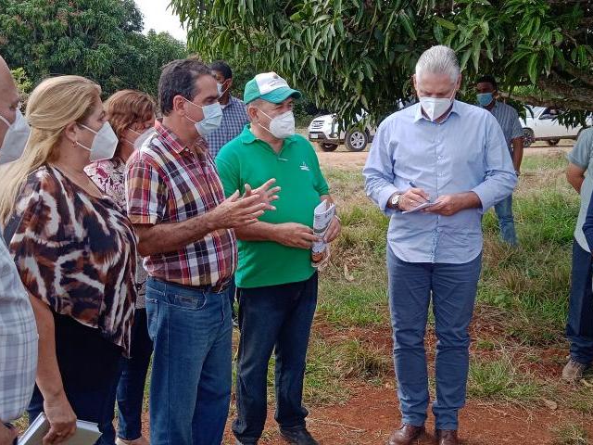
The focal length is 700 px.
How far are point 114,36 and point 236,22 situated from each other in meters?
20.7

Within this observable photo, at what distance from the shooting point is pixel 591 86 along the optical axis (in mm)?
5204

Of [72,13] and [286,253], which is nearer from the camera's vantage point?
[286,253]

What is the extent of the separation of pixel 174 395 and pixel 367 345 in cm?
249

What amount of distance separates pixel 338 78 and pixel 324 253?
1.61 meters

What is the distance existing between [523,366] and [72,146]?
3579 mm

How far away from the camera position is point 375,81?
4.68 m

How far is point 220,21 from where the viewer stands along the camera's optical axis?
513 cm

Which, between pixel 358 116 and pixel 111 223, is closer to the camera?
pixel 111 223

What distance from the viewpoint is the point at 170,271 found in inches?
115

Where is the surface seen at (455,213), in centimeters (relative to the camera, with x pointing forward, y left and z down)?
(366, -83, -5)

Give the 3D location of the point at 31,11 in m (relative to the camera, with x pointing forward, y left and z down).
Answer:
(23.06, 8.74, -6.94)

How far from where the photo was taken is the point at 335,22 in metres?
4.19

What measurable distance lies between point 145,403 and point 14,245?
2459 mm

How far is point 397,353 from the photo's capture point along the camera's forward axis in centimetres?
388

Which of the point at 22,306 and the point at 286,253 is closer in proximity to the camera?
the point at 22,306

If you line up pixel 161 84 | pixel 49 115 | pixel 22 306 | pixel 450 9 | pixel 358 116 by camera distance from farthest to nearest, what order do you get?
pixel 358 116
pixel 450 9
pixel 161 84
pixel 49 115
pixel 22 306

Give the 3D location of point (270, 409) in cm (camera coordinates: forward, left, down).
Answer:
(433, 16, 116)

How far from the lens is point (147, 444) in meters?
3.78

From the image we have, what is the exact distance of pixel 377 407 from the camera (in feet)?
14.3

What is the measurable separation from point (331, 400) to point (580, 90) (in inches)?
115

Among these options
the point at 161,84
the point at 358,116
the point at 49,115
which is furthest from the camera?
the point at 358,116

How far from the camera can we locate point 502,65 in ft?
14.9
